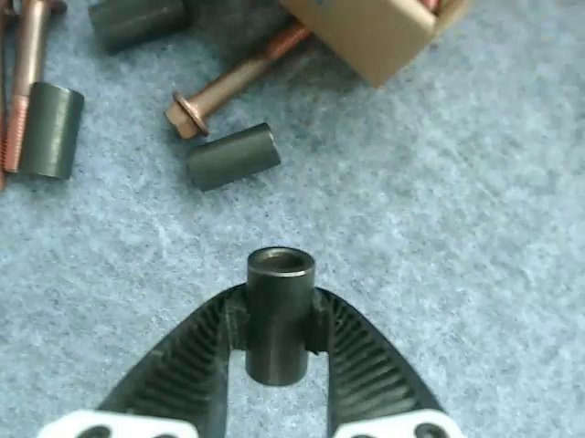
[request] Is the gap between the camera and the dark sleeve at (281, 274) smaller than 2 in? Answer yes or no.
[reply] no
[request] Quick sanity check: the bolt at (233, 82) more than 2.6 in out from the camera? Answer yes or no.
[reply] yes
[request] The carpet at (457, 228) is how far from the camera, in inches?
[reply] approx. 7.1 in
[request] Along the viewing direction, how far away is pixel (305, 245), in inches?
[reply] approx. 6.9 in
